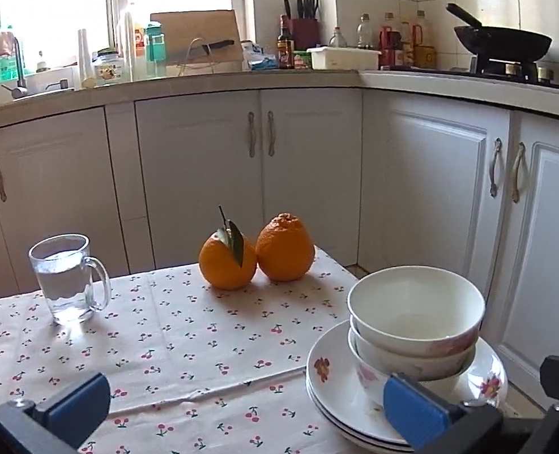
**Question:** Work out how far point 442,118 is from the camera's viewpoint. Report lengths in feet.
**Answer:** Close to 3.5 feet.

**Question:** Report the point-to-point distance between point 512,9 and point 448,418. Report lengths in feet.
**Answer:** Around 5.4 feet.

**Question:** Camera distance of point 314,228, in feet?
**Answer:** 5.0 feet, roughly.

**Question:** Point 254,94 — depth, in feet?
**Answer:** Roughly 4.2 feet from the viewpoint.

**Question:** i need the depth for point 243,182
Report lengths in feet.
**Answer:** Around 4.4 feet.

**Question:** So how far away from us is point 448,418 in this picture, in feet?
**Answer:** Somewhere near 0.3 feet.

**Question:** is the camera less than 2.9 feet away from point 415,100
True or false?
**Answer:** False.

